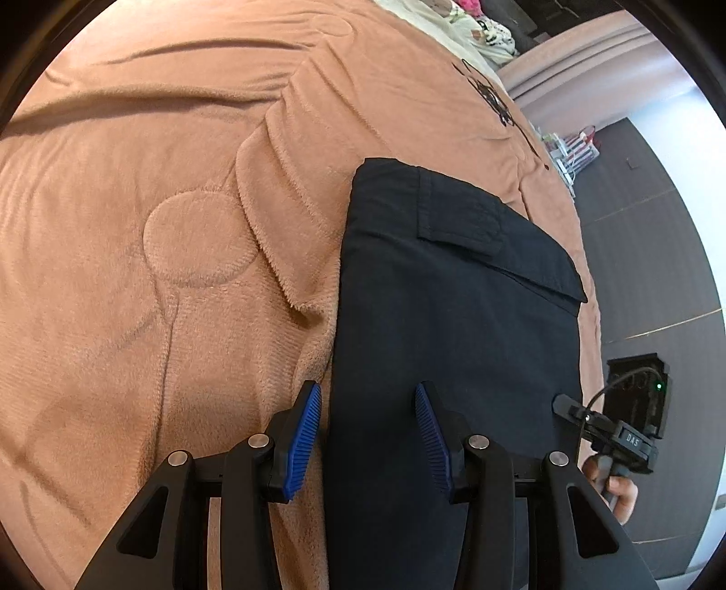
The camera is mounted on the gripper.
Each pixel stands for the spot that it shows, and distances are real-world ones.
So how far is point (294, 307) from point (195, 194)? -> roughly 69 millimeters
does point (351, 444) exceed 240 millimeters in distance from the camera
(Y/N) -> N
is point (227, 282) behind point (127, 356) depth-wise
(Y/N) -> Y
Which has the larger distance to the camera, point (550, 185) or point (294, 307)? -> point (550, 185)
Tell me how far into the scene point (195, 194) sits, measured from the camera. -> roughly 97 millimeters
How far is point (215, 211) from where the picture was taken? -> roughly 101 millimeters
